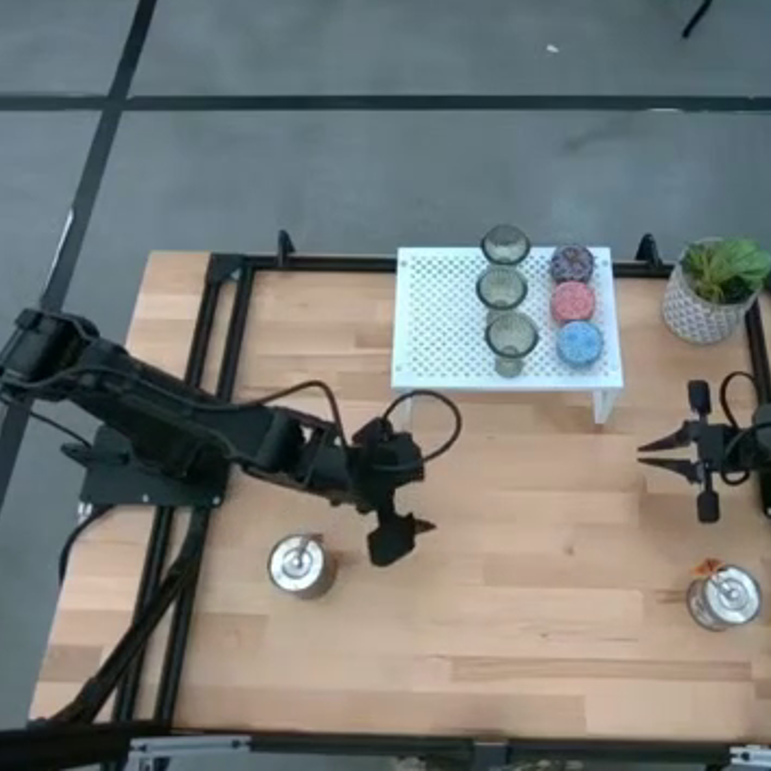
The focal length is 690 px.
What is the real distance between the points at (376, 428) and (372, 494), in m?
0.172
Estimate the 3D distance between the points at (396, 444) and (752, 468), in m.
0.461
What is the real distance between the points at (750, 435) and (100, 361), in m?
0.756
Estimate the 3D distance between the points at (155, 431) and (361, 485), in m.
0.328
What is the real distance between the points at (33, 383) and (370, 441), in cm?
37.5
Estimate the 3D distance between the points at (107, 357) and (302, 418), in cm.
20.0
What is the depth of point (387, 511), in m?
0.848
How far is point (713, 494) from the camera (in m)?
0.893
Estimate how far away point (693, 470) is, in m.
0.919
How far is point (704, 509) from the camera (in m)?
0.887
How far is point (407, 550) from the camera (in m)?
0.811
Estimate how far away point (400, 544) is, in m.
0.802
